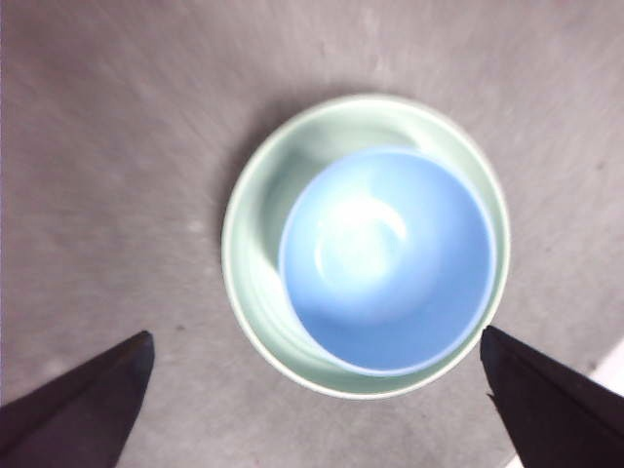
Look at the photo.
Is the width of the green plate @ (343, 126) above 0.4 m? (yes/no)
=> no
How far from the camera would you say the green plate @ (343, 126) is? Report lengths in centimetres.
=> Estimated at 30.2 cm.
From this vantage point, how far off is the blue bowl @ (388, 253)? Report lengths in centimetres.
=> The blue bowl @ (388, 253) sits about 32.1 cm away.
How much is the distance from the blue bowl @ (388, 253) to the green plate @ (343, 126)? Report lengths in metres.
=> About 0.096 m.
